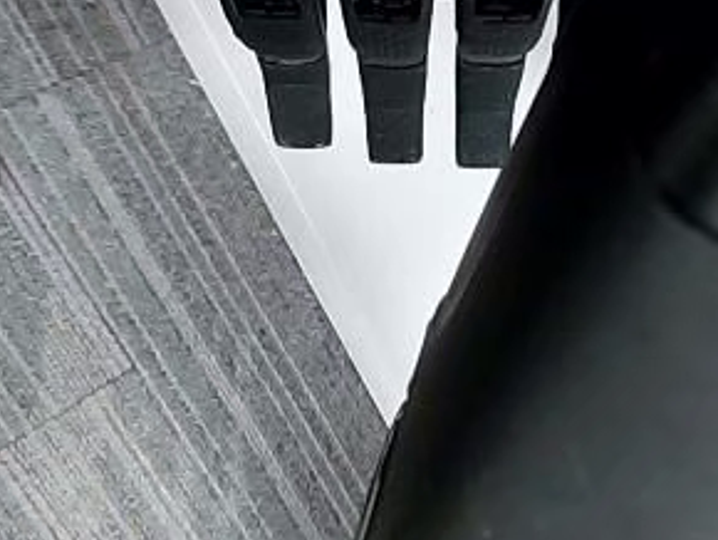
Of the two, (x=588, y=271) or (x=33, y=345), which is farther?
(x=33, y=345)

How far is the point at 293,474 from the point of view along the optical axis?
642 mm

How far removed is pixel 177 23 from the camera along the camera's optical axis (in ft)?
1.844

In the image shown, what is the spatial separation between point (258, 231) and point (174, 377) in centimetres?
13.1

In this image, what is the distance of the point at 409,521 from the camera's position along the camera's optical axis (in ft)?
0.187

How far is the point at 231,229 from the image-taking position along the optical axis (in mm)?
610

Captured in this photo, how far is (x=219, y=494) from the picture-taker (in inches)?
24.48

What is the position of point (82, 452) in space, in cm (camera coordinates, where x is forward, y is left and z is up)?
(58.5, 20.0, -13.2)

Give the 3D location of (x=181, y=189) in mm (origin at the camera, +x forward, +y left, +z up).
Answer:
(594, 136, 64)

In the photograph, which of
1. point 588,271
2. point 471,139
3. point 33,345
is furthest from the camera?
point 33,345

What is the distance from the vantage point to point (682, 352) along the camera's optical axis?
0.042 m

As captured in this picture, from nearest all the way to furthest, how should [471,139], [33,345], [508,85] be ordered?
[508,85], [471,139], [33,345]

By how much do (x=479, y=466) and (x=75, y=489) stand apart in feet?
1.949

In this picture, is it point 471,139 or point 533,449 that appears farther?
point 471,139

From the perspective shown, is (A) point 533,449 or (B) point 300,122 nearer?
(A) point 533,449

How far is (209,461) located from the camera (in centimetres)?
61.7

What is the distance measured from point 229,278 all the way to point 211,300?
22mm

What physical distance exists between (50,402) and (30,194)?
0.151m

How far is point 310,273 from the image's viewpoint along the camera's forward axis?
2.014 feet

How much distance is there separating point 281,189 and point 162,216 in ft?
0.330

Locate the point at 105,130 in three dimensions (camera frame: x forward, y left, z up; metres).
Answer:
(0.571, 0.187, 0.106)

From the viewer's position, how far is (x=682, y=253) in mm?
38
